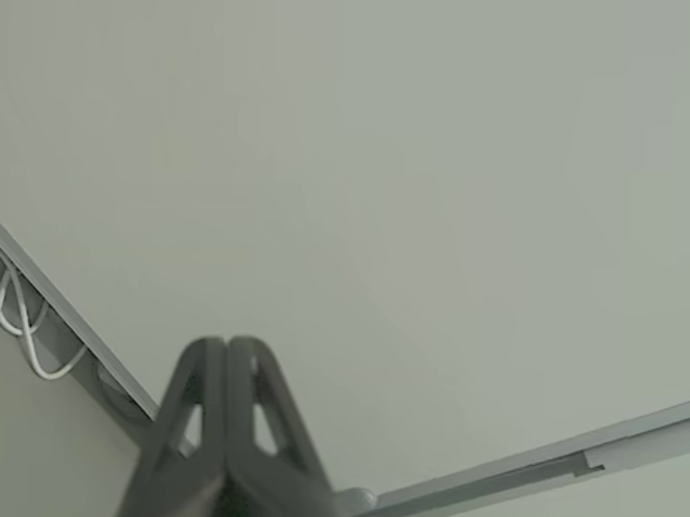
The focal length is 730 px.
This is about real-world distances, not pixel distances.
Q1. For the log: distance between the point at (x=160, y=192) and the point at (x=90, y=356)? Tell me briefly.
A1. Straight line: 30.2 cm.

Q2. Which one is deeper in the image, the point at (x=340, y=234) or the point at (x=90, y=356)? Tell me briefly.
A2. The point at (x=90, y=356).

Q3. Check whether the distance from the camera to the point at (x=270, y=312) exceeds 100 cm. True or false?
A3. False.

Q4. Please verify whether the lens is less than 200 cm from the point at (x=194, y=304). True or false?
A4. True.

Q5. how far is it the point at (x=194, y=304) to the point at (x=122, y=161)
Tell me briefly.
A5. Straight line: 17.3 cm.

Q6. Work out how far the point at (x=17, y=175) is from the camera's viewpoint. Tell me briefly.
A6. Depth: 68.0 cm.

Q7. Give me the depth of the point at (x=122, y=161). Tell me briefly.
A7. The camera is 67.6 cm from the point at (x=122, y=161).

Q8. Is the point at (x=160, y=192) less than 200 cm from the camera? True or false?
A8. True.

